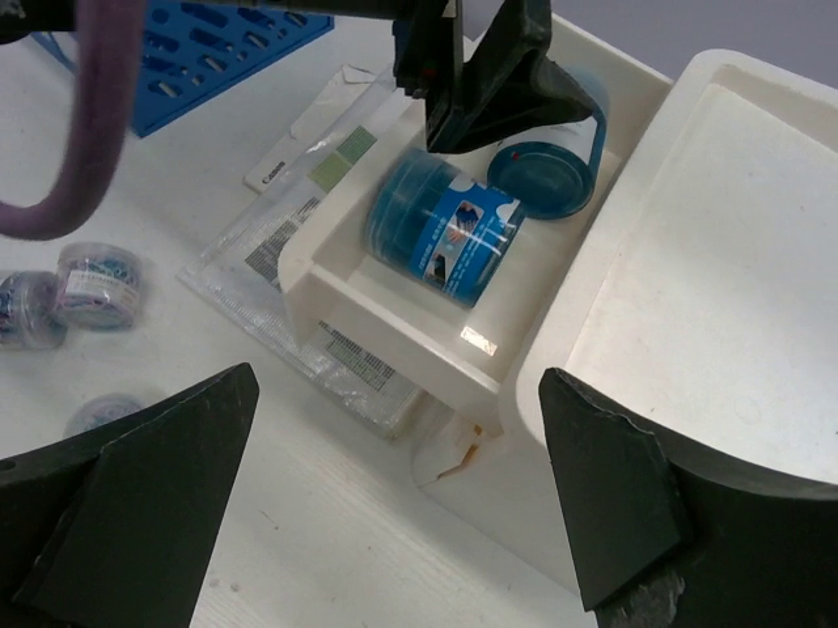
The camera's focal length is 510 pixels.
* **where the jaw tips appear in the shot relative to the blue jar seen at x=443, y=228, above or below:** Below.
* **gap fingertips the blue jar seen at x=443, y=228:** 12.4cm.
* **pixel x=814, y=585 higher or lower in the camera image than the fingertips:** Lower.
